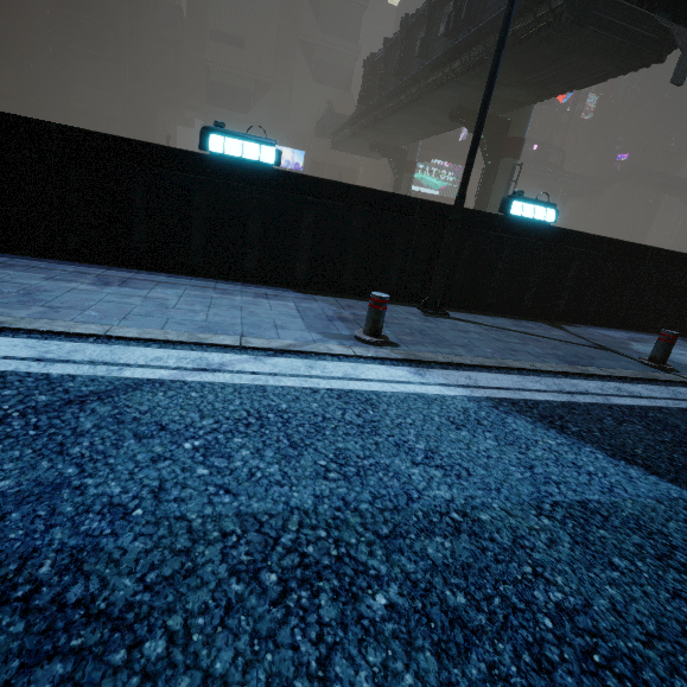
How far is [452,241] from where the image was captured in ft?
22.0

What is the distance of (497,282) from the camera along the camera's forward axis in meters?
8.18

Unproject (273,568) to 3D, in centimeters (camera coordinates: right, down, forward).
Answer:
(-30, 94, 157)

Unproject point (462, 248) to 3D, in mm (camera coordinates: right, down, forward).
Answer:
(2361, -1897, 7695)

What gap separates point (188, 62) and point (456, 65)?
52.3m

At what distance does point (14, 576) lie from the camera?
1341 millimetres

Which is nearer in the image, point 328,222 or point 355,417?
point 355,417

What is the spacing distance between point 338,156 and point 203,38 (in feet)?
78.1

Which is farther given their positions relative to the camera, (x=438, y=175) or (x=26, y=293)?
(x=438, y=175)

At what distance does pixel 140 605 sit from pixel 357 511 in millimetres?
1031

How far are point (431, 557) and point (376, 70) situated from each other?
31784 millimetres

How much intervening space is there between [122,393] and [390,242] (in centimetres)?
573

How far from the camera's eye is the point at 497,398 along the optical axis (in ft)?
12.6

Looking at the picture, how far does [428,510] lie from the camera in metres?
2.09

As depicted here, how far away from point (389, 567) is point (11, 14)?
70.6 meters

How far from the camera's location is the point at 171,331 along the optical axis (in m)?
3.86

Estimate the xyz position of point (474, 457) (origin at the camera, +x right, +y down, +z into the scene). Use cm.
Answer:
(91, 80, 270)

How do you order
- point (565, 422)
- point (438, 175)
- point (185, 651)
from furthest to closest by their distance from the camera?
1. point (438, 175)
2. point (565, 422)
3. point (185, 651)

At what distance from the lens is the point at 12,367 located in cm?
268

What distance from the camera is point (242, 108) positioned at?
5431cm

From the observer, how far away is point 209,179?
6.14 meters

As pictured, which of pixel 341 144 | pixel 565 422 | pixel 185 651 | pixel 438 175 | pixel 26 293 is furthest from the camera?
pixel 438 175

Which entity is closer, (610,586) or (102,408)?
(610,586)
